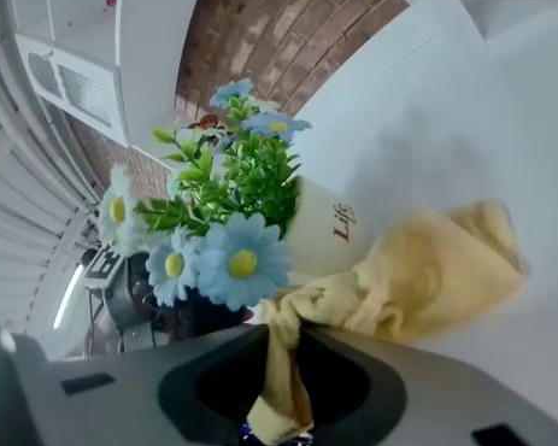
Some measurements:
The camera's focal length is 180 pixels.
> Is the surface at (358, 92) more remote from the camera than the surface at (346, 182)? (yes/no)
yes
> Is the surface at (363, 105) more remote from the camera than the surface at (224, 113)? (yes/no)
no
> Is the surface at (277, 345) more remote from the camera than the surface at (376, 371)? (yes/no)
yes
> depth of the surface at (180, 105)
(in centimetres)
69.6
